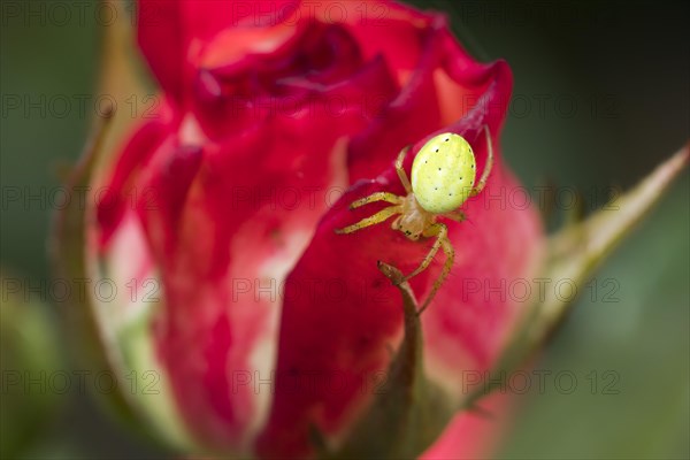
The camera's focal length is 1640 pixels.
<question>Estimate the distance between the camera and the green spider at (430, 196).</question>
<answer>0.11 m</answer>
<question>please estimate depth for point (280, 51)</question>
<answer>0.11 m</answer>
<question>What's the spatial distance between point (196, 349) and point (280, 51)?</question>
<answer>0.02 m</answer>
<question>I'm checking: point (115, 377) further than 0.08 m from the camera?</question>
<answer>yes</answer>
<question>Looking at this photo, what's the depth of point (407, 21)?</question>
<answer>0.10 m</answer>
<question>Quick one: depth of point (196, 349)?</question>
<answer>0.11 m</answer>
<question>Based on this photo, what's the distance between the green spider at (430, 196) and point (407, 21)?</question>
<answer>0.01 m</answer>
